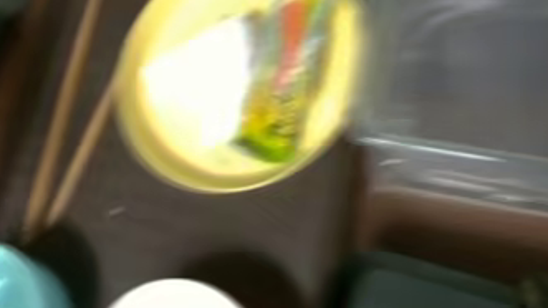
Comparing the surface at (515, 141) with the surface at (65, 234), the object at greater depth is the surface at (65, 234).
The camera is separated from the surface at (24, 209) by 42.9 cm.
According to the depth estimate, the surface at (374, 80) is 35.4 cm from the camera.
